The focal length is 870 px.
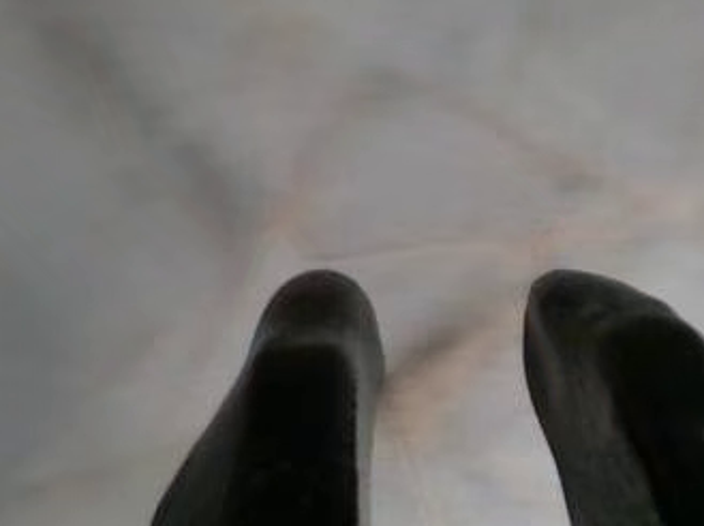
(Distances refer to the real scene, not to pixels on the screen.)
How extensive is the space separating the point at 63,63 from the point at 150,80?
0.273 feet

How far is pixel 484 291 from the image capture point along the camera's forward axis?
2.129 ft

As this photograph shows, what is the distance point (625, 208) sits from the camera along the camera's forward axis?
0.68 metres

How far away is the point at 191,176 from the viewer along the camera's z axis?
2.274ft

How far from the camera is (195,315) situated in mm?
649

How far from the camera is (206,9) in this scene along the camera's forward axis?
0.75 m

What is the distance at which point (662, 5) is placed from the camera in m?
0.74

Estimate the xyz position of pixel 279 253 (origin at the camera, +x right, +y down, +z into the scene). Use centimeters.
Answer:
(-5.5, -0.8, 65.8)

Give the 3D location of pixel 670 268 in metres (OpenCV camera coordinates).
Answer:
(0.246, 0.004, 0.663)

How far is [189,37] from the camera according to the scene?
74.4 cm

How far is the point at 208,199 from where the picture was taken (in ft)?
2.24

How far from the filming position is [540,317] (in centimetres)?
9.4

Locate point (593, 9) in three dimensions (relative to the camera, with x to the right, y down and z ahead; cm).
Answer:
(20.9, -21.9, 73.6)
